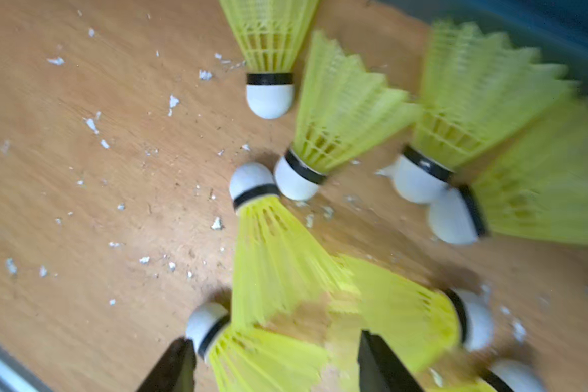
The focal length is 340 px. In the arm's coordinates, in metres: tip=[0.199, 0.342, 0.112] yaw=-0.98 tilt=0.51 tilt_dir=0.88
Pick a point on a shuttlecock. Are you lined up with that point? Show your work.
Shuttlecock: pixel (354, 112)
Spot straight below the gripper: (288, 281)
Offset right in the picture: about 0.031 m
Offset up in the picture: about 0.075 m
Picture right, in the arm's axes = (cos(yaw), sin(yaw)) = (cos(-0.98), sin(-0.98)) = (0.557, -0.830)
Picture up, in the arm's axes = (-sin(yaw), cos(yaw)) = (0.830, 0.557)
Move = offset right * picture right + offset up * picture up = 0.031 * (0.557, -0.830) + 0.075 * (0.830, 0.557) = (0.080, 0.016) m
New position = tip + move = (0.199, 0.342) + (0.080, 0.016) = (0.279, 0.358) m
Distance to move = sqrt(0.080^2 + 0.016^2) = 0.082 m
Lined up (within 0.02 m)? 0.082 >= 0.02, so no
